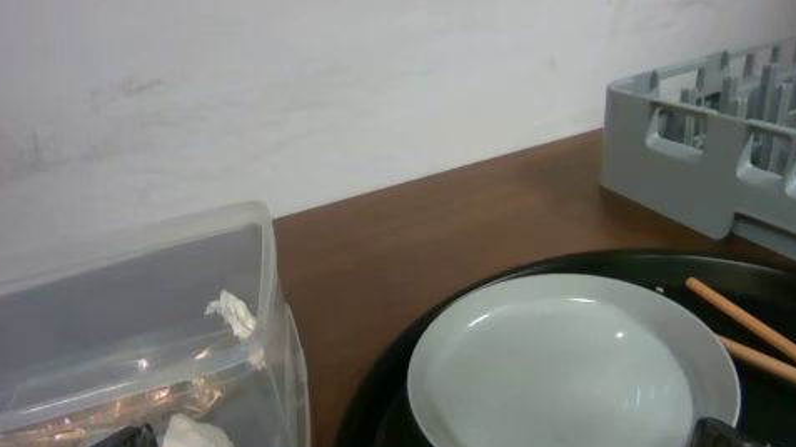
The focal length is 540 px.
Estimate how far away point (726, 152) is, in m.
0.421
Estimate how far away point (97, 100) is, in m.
0.509
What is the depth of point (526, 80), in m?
0.658
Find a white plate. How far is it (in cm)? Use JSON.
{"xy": [569, 369], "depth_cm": 34.6}
